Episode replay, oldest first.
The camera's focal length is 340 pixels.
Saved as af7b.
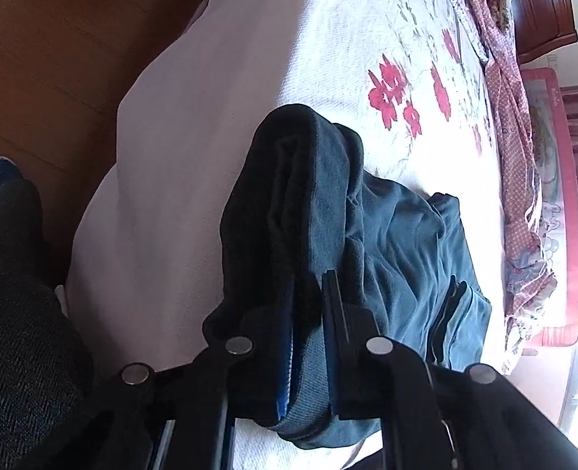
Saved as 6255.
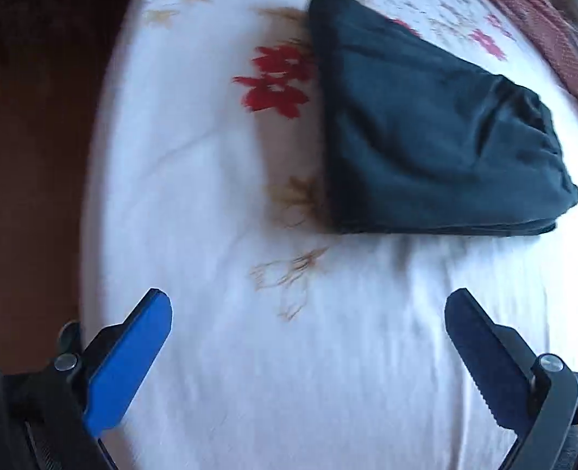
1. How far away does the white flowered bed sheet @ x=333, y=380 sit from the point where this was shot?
19.0 cm
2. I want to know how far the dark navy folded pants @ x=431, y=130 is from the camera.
23.8 cm
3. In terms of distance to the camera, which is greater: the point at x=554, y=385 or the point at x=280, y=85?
The point at x=280, y=85
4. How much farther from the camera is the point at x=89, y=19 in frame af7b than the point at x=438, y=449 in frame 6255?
27.9 cm
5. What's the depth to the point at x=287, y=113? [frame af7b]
14.7 cm
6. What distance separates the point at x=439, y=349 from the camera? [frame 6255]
22.0 cm
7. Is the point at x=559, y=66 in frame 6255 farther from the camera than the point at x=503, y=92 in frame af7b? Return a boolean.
False
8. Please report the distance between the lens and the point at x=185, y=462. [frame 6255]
14.6 cm
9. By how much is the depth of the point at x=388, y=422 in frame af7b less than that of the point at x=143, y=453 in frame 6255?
8.2 cm
